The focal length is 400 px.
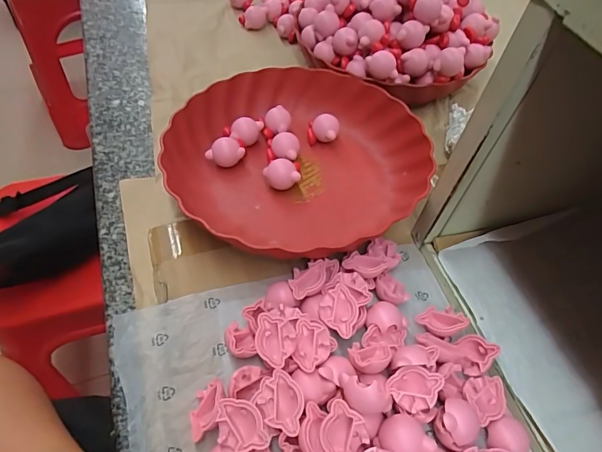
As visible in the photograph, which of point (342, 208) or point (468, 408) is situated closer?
point (468, 408)

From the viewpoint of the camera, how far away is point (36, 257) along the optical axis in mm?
554

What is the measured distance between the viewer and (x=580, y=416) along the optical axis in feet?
0.89

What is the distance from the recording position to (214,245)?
0.36 meters

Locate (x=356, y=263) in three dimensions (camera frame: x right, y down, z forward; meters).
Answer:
(0.044, 0.030, 0.323)

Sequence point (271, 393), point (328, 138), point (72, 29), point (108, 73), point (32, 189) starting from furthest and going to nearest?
1. point (72, 29)
2. point (32, 189)
3. point (108, 73)
4. point (328, 138)
5. point (271, 393)

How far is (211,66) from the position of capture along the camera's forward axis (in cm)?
54.5

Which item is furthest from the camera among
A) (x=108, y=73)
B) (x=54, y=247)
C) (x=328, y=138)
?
(x=54, y=247)

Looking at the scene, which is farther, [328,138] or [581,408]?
[328,138]

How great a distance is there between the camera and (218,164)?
405mm

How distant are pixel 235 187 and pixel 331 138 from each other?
117 mm

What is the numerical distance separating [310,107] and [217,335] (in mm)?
283

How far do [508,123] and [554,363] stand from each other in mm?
177

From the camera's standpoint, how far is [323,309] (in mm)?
291

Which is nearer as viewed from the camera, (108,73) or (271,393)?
(271,393)

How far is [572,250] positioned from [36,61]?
1805 mm

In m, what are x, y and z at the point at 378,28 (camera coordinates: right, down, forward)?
(0.087, -0.222, 0.450)

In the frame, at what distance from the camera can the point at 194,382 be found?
28.1 cm

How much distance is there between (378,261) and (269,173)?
5.34 inches

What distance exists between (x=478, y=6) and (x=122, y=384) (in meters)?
0.56

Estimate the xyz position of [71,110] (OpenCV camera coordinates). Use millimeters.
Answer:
(-829, -416, 1446)

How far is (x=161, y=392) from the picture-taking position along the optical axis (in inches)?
10.90

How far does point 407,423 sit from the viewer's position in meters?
0.25
